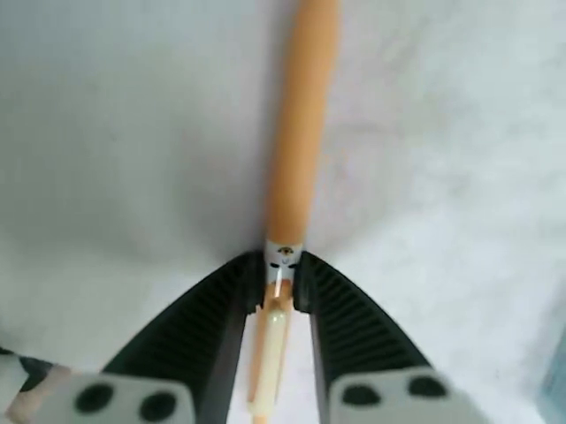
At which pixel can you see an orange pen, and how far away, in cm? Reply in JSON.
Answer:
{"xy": [301, 132], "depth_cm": 11.1}

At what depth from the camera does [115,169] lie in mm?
110

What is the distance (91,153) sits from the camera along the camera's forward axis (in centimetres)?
10.8

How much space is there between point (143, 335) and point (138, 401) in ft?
0.074

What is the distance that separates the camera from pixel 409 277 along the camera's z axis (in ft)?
0.438

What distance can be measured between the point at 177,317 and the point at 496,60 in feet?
0.364

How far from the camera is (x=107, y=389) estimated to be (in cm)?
7.4

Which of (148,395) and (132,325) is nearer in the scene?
(148,395)

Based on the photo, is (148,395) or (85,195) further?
(85,195)

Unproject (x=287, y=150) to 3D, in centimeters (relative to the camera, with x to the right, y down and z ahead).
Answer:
(-0.1, -1.8, 11.3)

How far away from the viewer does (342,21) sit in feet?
0.344

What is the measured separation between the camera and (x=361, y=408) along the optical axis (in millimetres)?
73

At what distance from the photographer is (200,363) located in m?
0.087

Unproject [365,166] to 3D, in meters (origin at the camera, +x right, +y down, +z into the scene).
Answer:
(0.022, -0.014, 0.120)

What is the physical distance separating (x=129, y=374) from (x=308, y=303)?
5.1 cm

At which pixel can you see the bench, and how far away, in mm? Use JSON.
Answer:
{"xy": [116, 132], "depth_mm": 107}

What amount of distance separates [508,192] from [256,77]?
0.087 metres

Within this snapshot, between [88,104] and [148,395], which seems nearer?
[148,395]

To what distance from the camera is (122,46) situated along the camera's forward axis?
10.1cm
